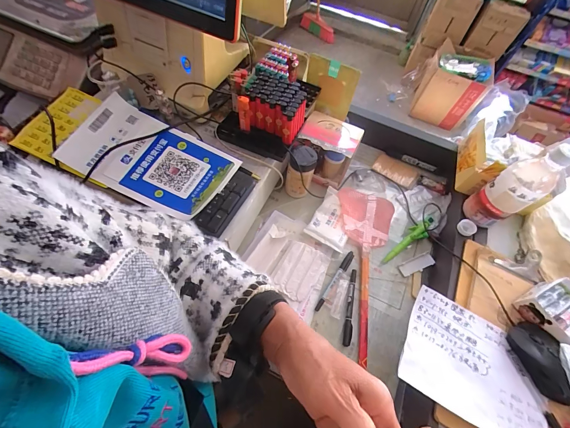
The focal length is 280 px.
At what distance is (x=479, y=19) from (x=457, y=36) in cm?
12.7

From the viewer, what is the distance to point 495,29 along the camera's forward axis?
1.686 meters

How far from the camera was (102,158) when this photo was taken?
1.574 feet

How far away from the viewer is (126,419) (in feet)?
0.630

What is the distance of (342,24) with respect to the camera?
7.645ft

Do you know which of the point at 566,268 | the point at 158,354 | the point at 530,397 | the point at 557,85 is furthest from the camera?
the point at 557,85

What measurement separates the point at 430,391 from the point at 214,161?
1.559 feet

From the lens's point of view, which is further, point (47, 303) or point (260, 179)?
point (260, 179)

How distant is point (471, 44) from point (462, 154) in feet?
5.481

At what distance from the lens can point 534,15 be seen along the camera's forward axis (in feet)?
5.197

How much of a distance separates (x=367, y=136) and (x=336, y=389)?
0.611m

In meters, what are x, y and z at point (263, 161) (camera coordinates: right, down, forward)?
(-0.040, -0.098, 0.530)

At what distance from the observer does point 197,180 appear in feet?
1.563

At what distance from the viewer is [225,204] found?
46.0 cm

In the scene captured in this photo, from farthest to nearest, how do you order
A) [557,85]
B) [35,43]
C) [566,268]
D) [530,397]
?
[557,85], [35,43], [566,268], [530,397]

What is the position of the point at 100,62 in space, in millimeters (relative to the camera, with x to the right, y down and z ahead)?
(-333, -273, 510)

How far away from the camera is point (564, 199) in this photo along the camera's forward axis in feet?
1.816

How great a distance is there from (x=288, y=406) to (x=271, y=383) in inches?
3.90

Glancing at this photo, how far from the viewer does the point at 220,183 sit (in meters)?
0.466

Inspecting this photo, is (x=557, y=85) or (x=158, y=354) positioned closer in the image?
(x=158, y=354)

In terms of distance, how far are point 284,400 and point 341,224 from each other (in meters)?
0.815

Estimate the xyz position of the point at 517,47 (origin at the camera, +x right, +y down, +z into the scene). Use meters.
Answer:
(1.414, -1.014, 1.719)

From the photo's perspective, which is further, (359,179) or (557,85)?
(557,85)
